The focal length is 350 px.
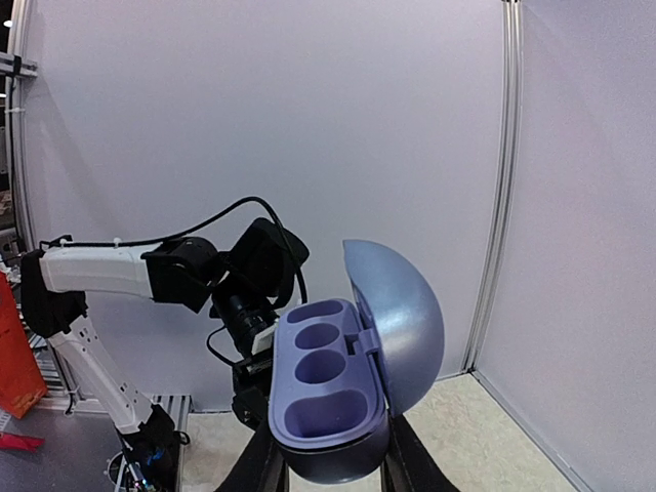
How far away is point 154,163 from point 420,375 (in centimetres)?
61.6

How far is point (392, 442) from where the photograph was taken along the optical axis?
0.235 ft

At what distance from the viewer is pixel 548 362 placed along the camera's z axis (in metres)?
0.61

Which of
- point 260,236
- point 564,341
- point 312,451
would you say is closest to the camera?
point 312,451

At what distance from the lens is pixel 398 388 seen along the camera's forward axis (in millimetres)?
68

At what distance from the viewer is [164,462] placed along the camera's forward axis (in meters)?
0.47

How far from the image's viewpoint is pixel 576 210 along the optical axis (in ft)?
1.79

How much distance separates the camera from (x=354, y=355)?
0.286 ft

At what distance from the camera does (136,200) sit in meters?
0.57

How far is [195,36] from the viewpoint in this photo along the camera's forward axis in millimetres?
506

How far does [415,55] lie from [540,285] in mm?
538

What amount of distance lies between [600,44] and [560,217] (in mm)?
348

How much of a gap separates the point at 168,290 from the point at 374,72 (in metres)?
0.52

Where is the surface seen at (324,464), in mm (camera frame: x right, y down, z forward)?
(-1, 47, 64)

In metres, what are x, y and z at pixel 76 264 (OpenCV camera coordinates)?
(-0.294, 0.023, 0.333)

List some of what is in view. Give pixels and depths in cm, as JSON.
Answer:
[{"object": "case", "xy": [333, 394], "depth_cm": 7.3}]

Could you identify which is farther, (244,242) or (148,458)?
(148,458)
